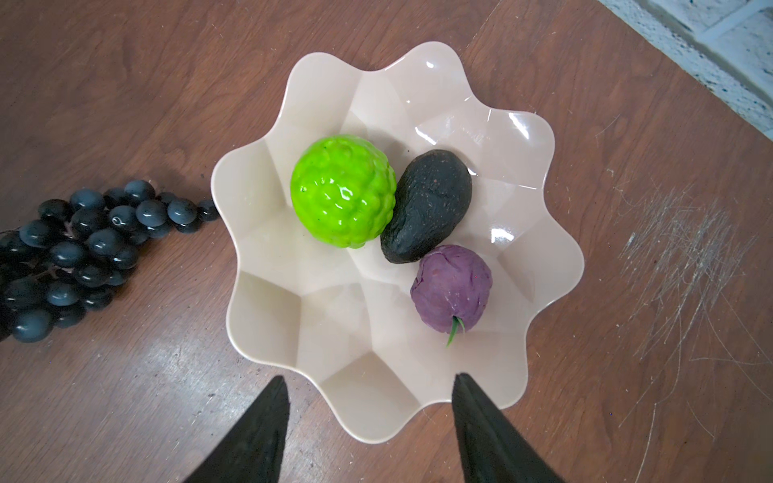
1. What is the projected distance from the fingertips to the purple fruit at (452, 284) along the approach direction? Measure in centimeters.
Close to 8.3 cm.
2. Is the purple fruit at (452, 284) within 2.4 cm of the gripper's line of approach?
no
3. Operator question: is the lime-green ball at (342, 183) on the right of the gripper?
no
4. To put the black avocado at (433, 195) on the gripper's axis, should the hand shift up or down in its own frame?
The gripper should go up.
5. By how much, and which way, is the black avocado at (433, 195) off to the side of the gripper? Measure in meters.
Something like 0.047 m right.
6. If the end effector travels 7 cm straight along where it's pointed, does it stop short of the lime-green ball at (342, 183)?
yes
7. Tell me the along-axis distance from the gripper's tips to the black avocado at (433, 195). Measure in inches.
Estimated 4.9 in.
